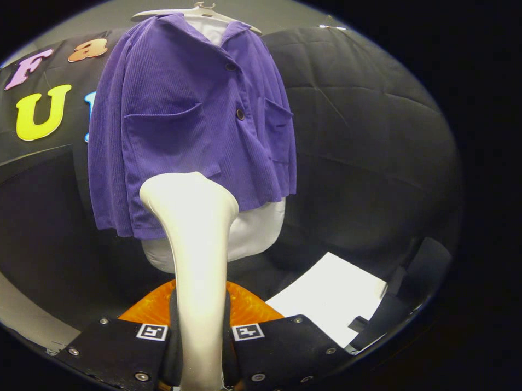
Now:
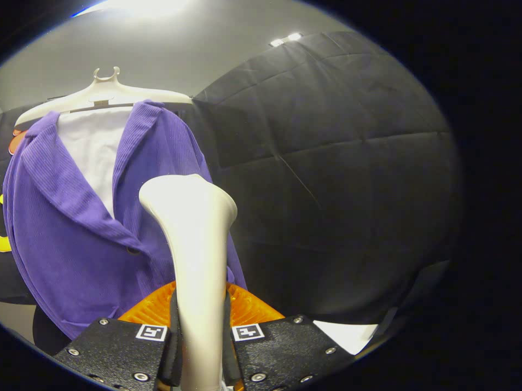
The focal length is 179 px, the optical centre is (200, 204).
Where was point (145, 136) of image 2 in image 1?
[241, 32]
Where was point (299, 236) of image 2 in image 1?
[327, 149]
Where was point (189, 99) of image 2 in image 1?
[259, 31]
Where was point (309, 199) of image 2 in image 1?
[338, 121]
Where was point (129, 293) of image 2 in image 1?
[219, 94]
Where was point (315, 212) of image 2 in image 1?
[343, 131]
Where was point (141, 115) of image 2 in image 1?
[238, 25]
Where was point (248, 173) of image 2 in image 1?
[291, 97]
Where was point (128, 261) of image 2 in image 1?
[226, 74]
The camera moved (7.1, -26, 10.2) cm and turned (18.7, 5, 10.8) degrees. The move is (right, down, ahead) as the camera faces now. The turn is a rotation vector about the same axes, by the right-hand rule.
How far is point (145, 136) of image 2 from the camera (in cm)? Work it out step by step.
Same point in image 1: (241, 32)
Lens distortion: too large to triangulate
Estimated depth ≈ 23.3 cm
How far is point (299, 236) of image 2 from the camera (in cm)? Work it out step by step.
Same point in image 1: (327, 149)
Lens distortion: too large to triangulate
Estimated depth ≈ 53.7 cm
